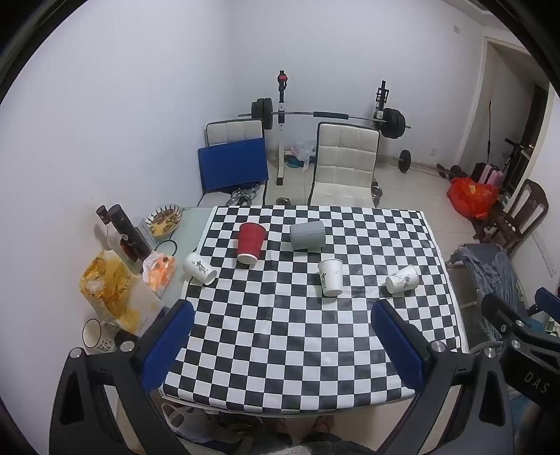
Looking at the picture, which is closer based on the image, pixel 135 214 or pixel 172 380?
pixel 172 380

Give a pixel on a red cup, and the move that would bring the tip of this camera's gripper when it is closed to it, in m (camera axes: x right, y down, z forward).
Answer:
(249, 245), offset (-0.097, -0.011, 0.529)

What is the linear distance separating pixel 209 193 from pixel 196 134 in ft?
1.42

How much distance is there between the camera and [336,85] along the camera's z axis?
6.016 feet

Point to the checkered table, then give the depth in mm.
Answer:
(298, 335), 540 mm

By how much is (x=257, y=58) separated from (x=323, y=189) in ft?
5.21

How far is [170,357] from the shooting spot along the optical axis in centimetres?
8.6

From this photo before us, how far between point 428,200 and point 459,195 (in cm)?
43.9

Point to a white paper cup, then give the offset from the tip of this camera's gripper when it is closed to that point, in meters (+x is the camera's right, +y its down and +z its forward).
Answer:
[331, 277], offset (0.140, 0.075, 0.457)

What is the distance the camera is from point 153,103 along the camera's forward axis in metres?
0.70

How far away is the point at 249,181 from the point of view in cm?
147.1

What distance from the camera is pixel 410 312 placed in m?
0.56

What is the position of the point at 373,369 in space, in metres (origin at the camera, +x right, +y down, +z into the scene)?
(0.247, 0.352, 0.461)

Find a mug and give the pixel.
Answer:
(96, 335)

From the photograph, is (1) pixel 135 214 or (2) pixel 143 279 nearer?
(2) pixel 143 279

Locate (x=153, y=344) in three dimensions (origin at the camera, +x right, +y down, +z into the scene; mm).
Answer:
(-58, 48, 76)

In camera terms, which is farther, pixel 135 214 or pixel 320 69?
pixel 320 69

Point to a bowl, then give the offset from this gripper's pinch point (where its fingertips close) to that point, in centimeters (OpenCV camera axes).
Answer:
(165, 219), offset (-49.5, -11.4, 69.2)

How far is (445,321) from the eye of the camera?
519mm

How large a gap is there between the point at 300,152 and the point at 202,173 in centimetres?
137.3

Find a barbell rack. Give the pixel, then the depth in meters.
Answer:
[329,116], 1.850 meters

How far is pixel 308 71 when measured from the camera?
172.3cm

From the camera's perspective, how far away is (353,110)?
204.5cm
